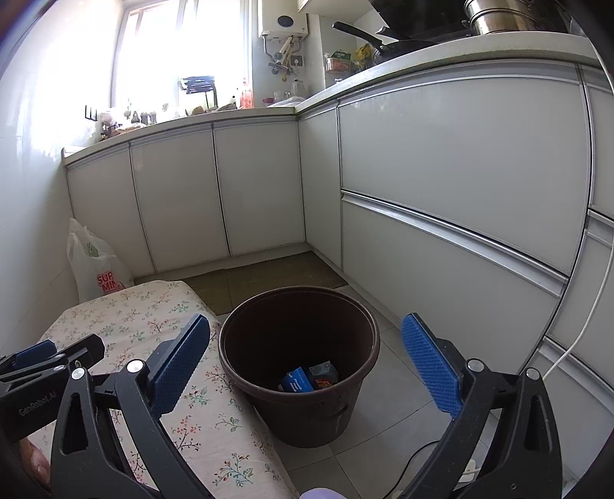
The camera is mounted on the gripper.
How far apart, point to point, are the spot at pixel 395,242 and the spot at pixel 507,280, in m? 0.328 meters
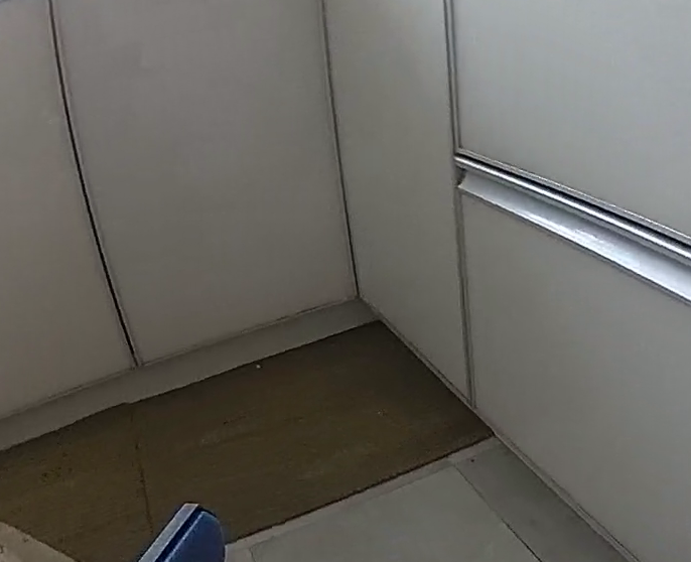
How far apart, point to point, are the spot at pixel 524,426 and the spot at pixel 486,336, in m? 0.109 meters
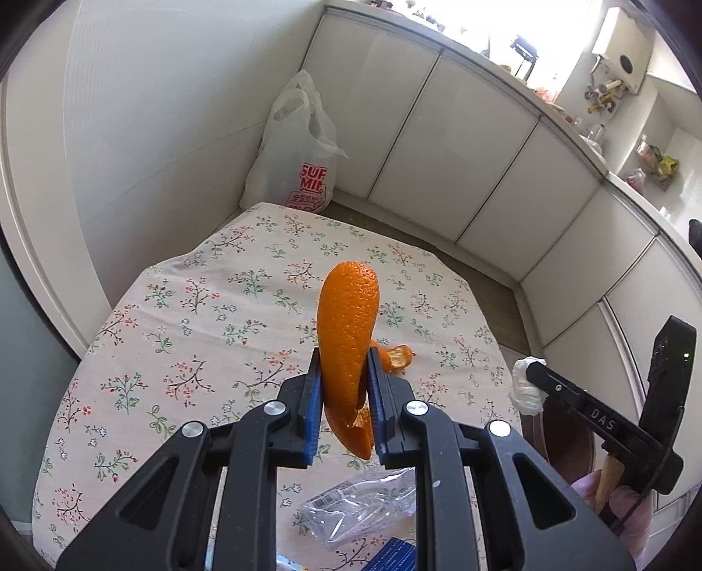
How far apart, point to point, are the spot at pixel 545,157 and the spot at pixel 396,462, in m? 1.093 meters
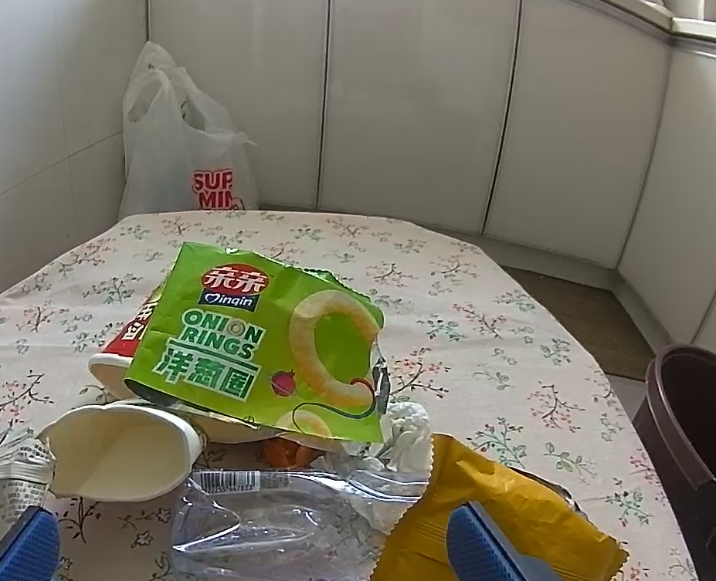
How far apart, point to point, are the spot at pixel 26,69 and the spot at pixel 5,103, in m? 0.077 meters
